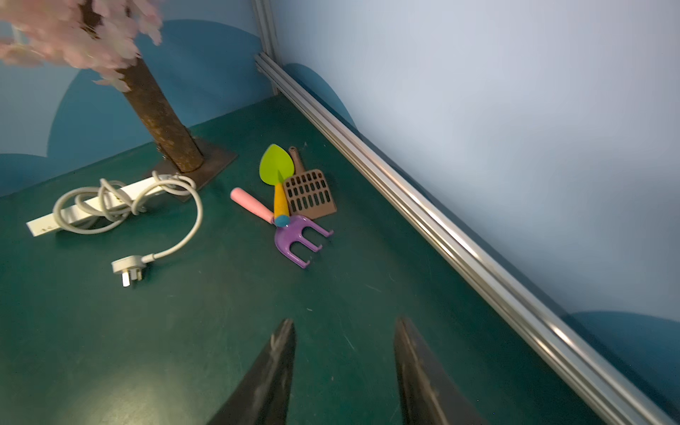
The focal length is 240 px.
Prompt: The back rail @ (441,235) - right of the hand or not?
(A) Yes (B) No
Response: A

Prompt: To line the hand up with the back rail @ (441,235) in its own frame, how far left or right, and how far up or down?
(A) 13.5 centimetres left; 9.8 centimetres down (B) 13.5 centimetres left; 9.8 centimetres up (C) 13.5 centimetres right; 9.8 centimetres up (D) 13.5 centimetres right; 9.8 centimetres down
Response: D

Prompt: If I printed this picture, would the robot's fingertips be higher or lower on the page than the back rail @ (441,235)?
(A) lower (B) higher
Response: A

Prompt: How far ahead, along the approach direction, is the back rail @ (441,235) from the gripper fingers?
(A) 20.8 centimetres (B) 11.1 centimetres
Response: A

